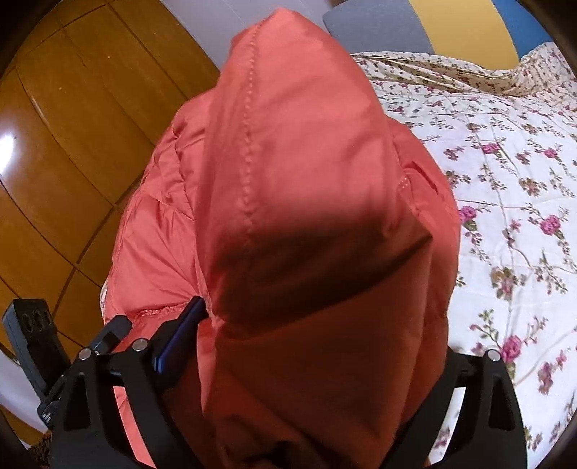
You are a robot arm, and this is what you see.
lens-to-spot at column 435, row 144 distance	0.159 m
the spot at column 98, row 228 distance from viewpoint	0.845 m
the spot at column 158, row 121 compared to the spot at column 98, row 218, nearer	the spot at column 98, row 218
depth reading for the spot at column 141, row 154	0.978 m
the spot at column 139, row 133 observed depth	0.939 m
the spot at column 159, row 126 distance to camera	1.021 m
